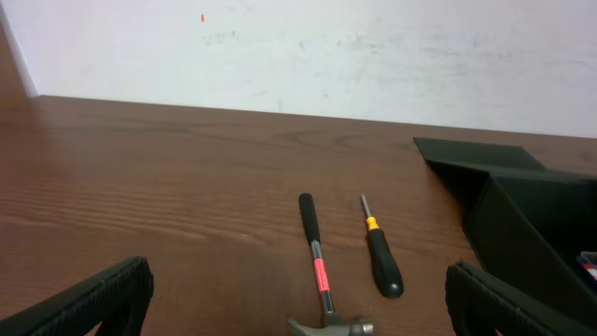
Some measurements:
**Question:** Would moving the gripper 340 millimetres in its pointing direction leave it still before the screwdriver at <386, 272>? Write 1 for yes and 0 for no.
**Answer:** 0

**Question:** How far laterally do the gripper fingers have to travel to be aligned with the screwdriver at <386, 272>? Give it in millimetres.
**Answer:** 80 right

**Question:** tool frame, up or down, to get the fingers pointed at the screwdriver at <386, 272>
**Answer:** down

